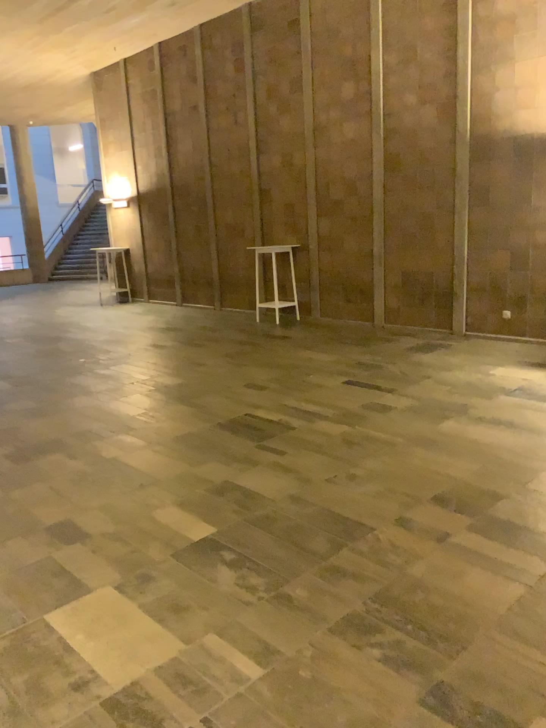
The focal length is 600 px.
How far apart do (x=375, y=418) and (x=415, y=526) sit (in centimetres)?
169

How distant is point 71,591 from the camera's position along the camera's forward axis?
2.62 meters

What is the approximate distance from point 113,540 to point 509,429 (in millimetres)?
2823

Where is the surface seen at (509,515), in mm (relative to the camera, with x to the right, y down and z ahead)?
(1219, 816, 3104)

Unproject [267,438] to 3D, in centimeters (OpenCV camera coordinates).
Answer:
(-3, 60, 439)

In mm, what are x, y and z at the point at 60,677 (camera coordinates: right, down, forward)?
(-745, 1127, 2123)

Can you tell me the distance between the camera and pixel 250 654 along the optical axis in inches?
86.0

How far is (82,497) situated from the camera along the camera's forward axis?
3525mm

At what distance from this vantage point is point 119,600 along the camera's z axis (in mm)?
2541

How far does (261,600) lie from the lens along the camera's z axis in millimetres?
2492

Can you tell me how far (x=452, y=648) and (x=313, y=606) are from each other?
0.55 m

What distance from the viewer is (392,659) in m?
2.12

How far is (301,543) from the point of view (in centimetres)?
292

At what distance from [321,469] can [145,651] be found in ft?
5.89

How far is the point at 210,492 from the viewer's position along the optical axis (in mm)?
3541

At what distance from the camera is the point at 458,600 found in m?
2.43

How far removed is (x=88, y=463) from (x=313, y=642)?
7.54ft
